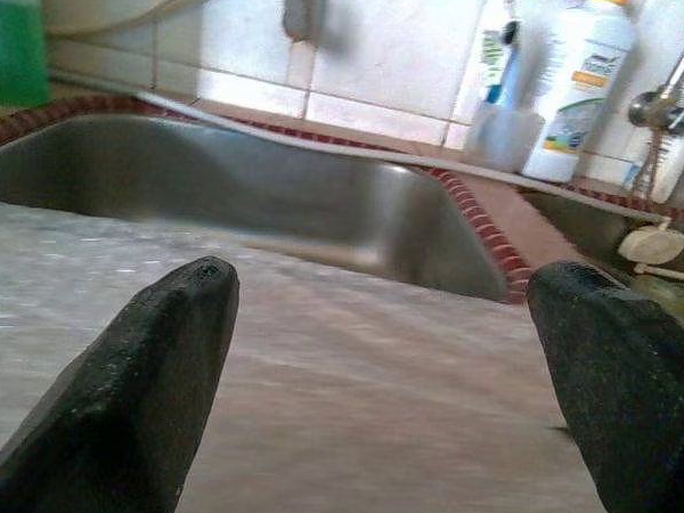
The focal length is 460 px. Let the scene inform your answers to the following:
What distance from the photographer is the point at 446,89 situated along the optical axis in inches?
23.45

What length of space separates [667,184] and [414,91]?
0.350 m

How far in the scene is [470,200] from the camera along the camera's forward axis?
1.508ft

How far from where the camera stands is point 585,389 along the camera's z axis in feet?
0.265

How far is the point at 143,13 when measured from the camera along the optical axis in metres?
0.538

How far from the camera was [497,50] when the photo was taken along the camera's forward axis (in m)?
0.483

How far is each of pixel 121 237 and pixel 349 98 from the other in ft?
1.455

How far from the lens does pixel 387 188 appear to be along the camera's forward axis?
0.548 meters

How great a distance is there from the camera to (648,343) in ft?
0.223

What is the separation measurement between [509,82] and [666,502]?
20.01 inches

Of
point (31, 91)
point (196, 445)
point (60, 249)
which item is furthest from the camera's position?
point (31, 91)

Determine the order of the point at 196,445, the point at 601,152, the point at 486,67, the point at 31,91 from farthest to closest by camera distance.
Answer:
the point at 601,152 > the point at 486,67 > the point at 31,91 > the point at 196,445

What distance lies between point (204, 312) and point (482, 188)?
1.499 ft

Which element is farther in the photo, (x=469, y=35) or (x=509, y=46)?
(x=469, y=35)

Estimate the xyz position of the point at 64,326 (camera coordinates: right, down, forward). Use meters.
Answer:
(-0.096, 0.024, 0.160)

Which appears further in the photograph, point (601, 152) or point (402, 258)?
point (601, 152)

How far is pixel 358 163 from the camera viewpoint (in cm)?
54.2

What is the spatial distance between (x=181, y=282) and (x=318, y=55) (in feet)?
1.804

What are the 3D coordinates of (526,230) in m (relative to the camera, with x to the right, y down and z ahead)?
(0.163, -0.023, 0.410)

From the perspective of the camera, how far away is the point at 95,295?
176 millimetres

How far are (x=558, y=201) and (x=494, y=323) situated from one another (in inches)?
15.30

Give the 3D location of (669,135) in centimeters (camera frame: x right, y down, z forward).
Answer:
(40.6, -15.1, 56.9)
